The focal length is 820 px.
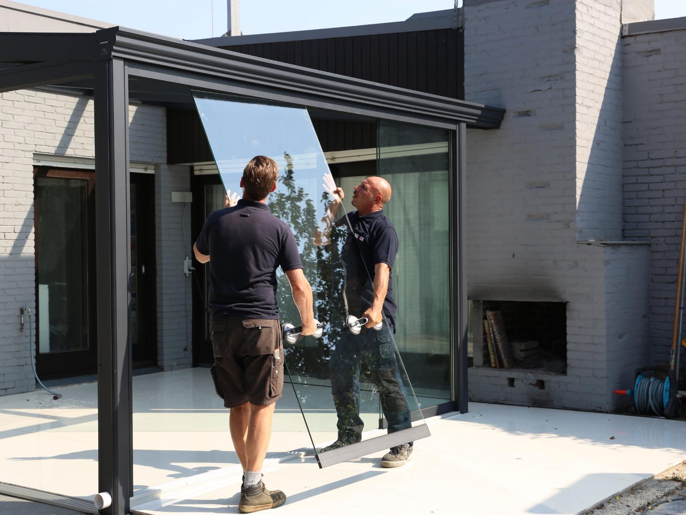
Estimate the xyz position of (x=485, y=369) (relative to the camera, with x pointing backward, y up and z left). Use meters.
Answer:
(-6.80, -0.93, -1.18)

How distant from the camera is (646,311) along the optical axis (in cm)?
676

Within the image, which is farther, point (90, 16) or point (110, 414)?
point (90, 16)

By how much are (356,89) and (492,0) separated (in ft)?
7.23

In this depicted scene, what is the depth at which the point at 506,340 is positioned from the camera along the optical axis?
6.82m

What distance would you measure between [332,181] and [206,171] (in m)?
4.66

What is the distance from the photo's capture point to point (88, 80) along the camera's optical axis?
5.40 metres

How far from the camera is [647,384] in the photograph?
617 centimetres

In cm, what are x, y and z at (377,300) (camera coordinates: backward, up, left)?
(-451, -24, -19)

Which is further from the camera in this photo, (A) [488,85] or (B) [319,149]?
(A) [488,85]

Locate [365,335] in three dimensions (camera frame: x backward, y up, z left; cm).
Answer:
(-453, -43, -12)

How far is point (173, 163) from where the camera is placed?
8778mm

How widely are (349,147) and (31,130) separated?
2.92 m

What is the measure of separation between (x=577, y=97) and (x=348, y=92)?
216 cm

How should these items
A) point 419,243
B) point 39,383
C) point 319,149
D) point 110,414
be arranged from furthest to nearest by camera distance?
point 39,383 → point 419,243 → point 319,149 → point 110,414

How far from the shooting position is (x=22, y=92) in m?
7.39

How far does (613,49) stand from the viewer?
684 centimetres

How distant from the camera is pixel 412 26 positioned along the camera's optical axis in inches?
288

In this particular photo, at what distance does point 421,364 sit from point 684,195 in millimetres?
2578

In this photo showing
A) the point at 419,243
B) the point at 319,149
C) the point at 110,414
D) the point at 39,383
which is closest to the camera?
the point at 110,414

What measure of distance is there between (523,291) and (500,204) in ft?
2.46

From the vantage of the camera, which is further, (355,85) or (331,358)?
(355,85)

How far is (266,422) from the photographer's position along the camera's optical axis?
3.84 metres
